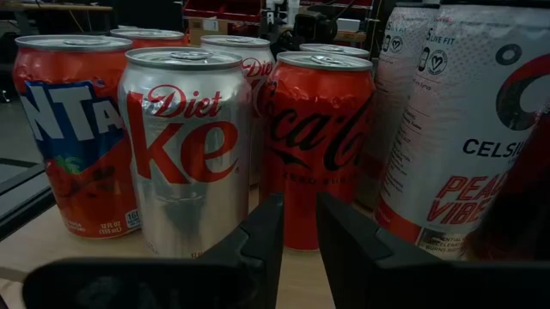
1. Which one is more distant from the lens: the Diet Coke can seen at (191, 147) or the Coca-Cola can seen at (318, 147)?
Coca-Cola can
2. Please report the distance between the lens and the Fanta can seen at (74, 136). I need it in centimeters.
14.0
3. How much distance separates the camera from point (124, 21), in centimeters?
315.8
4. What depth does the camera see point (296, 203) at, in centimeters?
16.5
